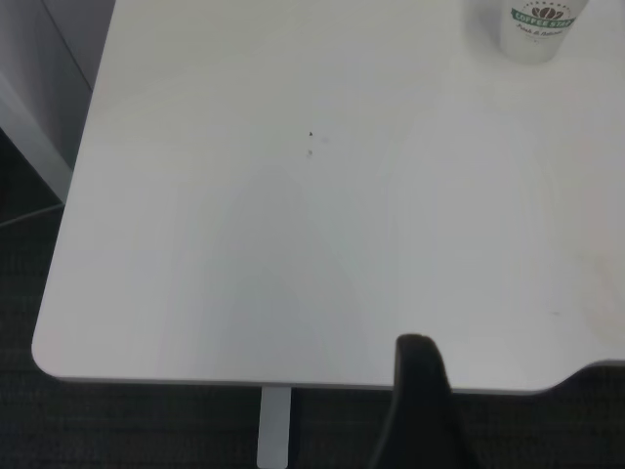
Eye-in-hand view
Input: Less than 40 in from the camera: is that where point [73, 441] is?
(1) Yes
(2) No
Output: 2
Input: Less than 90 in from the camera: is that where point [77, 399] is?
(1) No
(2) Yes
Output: 2
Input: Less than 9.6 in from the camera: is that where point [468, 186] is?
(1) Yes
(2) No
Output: 2
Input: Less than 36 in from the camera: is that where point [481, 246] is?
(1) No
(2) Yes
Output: 2
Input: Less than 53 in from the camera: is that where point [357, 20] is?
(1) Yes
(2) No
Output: 1
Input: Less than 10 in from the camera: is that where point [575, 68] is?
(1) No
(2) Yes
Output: 1
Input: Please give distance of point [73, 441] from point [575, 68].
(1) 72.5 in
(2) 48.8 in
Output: 2
